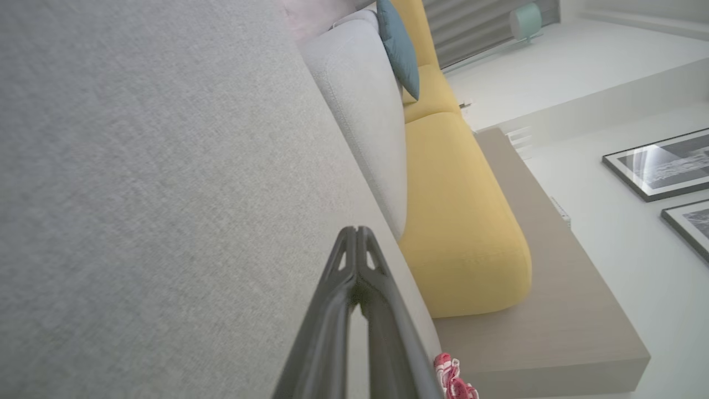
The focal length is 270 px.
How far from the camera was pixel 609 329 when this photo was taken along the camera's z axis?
2.400ft

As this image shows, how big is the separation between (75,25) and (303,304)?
217 millimetres

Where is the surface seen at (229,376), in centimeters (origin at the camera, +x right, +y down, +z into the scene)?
(-7.4, 9.7, 15.6)

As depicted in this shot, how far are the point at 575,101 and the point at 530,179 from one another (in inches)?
33.14

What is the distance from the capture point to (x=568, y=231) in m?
1.018

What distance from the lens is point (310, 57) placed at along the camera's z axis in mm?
600

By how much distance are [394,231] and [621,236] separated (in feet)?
3.771

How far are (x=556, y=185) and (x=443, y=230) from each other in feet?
3.822

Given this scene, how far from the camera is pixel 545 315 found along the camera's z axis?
84.4 centimetres

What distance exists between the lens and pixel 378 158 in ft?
2.299

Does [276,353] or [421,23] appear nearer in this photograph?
[276,353]

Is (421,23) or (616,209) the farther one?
(421,23)

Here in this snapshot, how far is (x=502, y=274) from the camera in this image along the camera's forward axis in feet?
2.525

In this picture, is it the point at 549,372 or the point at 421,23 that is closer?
the point at 549,372

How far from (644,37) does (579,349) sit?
2.568 meters

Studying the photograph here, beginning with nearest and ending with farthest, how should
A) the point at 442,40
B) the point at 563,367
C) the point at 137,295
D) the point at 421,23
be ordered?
the point at 137,295 < the point at 563,367 < the point at 421,23 < the point at 442,40

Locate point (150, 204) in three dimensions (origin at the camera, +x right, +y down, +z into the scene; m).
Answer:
(-0.104, -0.004, 0.136)

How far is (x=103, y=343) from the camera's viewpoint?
0.109 m

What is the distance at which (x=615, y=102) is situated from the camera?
5.359 feet

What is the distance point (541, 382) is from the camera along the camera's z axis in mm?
781

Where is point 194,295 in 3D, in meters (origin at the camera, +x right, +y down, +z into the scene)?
(-0.088, 0.046, 0.147)

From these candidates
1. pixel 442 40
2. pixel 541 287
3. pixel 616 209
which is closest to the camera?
pixel 541 287

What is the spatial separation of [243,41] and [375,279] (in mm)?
260
